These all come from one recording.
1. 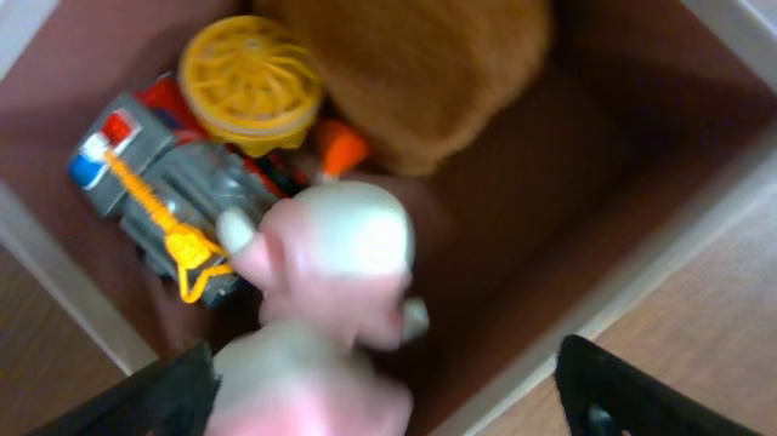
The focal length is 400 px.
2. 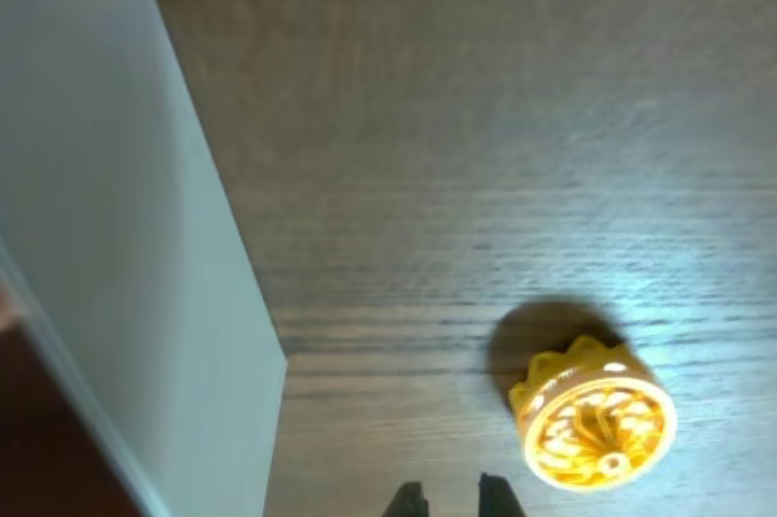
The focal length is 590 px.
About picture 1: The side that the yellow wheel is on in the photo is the left.
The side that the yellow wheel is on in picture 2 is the right.
